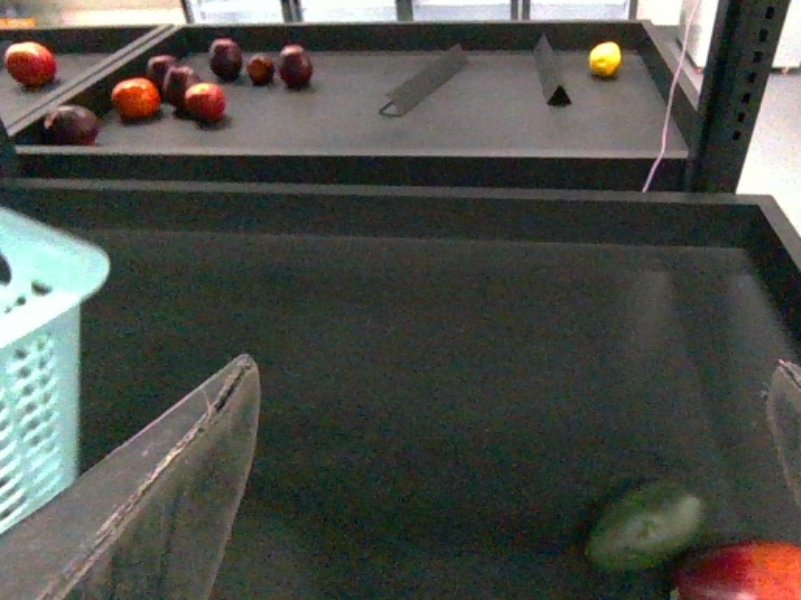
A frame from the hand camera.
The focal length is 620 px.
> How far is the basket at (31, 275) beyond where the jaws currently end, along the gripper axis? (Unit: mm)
It's 232 mm.
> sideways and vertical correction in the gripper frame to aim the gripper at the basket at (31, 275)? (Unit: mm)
It's 266 mm left and 131 mm down in the gripper's frame.
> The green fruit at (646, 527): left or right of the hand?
Right for the green fruit at (646, 527).
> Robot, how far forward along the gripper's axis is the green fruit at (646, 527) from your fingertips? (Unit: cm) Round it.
Roughly 21 cm.
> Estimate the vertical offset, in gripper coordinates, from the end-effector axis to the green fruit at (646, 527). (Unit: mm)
The gripper should go 340 mm down.
